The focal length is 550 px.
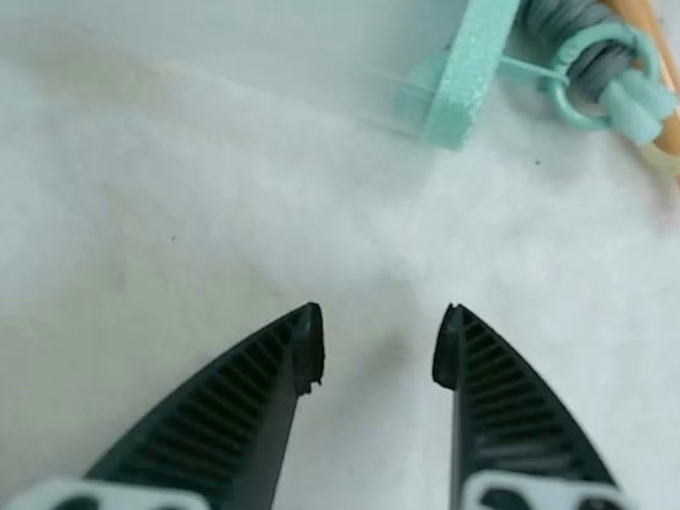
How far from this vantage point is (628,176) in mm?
142

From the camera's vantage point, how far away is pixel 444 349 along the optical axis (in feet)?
0.392

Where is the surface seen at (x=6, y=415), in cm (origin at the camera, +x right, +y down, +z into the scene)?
(-8.6, 4.1, 14.6)

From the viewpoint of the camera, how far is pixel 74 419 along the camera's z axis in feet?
0.476

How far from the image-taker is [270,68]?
0.151m

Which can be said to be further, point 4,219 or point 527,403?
point 4,219

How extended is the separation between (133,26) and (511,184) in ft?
0.360

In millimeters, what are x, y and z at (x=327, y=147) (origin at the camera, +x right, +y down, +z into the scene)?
(-3, -29, 148)

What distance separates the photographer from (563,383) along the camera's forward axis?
5.48 inches

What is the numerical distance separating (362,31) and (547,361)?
0.099m

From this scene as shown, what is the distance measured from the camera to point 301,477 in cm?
14.1

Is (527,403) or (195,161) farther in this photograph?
(195,161)

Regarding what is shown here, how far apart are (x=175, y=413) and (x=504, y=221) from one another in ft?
0.306

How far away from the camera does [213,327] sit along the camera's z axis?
0.477 ft

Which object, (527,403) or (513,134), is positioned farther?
(513,134)

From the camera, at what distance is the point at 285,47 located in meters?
0.151
